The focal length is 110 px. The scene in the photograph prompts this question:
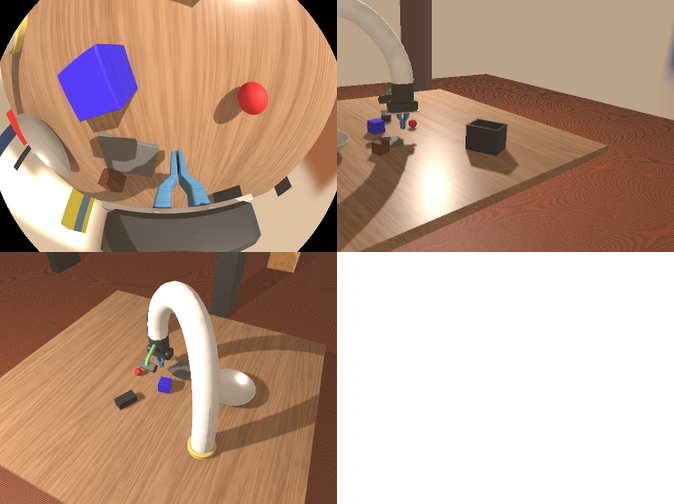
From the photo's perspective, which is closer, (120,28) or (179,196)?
(120,28)

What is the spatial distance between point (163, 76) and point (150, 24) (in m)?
0.049

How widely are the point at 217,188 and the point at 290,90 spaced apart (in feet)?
0.877

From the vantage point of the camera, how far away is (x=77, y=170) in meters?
0.231

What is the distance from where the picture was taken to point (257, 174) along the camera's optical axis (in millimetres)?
211

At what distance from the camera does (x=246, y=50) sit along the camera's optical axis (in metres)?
0.069

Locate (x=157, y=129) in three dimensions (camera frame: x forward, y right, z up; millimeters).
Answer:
(127, -12, -4)

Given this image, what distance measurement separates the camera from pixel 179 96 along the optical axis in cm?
10.2

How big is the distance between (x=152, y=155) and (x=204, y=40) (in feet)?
0.472

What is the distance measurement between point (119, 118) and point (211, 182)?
21.9cm

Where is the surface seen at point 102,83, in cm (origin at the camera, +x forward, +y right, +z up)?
(5.3, -3.8, 2.4)

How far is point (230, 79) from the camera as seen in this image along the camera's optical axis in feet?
0.291

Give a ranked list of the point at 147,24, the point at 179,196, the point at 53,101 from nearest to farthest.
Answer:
the point at 147,24
the point at 53,101
the point at 179,196

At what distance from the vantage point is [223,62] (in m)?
0.080

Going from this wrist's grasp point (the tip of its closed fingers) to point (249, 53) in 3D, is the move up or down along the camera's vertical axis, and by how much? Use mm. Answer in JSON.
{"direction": "up", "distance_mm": 101}

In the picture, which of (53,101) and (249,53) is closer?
(249,53)

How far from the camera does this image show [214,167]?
0.174m

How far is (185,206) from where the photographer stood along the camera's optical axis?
0.352 m

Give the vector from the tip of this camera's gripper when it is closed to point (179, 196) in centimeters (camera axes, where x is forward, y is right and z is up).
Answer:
(15.9, 2.2, -17.1)

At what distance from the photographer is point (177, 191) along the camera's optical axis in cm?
24.6

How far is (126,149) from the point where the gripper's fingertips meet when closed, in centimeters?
6.9

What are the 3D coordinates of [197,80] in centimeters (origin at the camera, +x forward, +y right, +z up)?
(9.2, 2.6, 4.1)

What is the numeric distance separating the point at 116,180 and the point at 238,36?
265 mm

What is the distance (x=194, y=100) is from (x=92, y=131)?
0.139 m

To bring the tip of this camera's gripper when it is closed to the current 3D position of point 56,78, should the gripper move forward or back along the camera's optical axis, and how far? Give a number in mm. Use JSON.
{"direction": "back", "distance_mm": 32}

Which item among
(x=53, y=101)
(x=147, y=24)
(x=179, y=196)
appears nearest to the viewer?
(x=147, y=24)

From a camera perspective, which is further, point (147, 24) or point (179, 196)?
point (179, 196)
